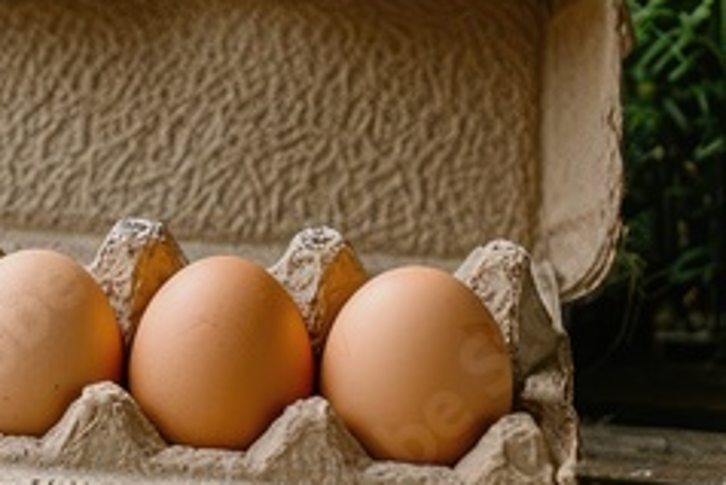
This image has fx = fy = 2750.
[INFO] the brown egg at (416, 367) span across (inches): 1.7
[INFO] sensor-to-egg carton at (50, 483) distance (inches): 23.3
